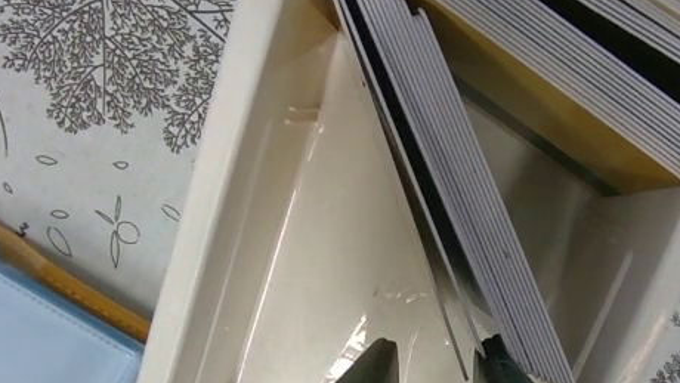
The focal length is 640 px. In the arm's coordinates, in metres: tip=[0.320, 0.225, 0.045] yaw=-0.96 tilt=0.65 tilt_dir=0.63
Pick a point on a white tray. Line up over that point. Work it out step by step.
White tray: pixel (299, 281)
Going straight down, the gripper lands at: (437, 309)
Offset right in the image ≈ -0.041 m
Offset up in the image ≈ 0.008 m
Image right, in the arm's axes = (cos(yaw), sin(yaw)) = (cos(-0.96), sin(-0.96)) = (0.574, -0.819)
Image up, in the arm's axes = (-sin(yaw), cos(yaw)) = (0.819, 0.574)
Move = offset right · image right + offset up · image up = -0.041 · (0.574, -0.819) + 0.008 · (0.819, 0.574) = (-0.017, 0.038) m
Goal = tip + move = (0.320, 0.225) + (-0.017, 0.038) = (0.303, 0.263) m
Length of the move = √((-0.017)² + 0.038²) = 0.042 m
Lined up before moving (within 0.02 m)? 0.042 ≥ 0.02, so no
